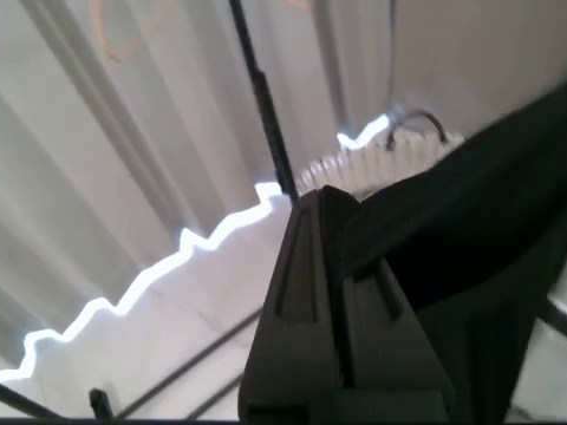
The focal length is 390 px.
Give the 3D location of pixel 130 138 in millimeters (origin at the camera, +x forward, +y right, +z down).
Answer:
(1148, -454, -220)

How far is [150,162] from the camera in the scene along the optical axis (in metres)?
1.217

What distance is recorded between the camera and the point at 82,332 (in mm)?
1281

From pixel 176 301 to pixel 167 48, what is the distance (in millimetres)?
798

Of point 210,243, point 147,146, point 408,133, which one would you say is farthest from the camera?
point 210,243

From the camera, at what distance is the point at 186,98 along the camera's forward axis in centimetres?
118.8

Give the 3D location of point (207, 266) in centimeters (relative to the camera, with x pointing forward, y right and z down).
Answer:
(139.2, -27.4, 19.4)

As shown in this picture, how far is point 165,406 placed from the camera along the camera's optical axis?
3.470 feet

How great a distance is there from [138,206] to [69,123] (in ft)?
1.084

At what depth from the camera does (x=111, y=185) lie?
3.866 ft

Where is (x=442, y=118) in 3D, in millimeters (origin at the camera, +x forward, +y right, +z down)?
(1578, 660, -390)

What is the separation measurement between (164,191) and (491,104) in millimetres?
1212

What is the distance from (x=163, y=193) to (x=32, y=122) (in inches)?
16.76

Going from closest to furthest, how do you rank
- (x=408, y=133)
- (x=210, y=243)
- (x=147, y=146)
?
1. (x=408, y=133)
2. (x=147, y=146)
3. (x=210, y=243)

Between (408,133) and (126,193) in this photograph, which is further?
(126,193)

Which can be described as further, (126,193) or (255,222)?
(255,222)

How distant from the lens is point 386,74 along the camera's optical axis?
166.9cm

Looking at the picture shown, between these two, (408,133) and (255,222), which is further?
(255,222)

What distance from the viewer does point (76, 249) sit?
1.197 meters

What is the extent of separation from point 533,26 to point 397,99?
1.998 feet

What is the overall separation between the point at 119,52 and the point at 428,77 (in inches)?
45.54

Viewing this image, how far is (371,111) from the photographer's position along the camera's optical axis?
1.720 metres

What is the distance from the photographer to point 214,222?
147.0 centimetres
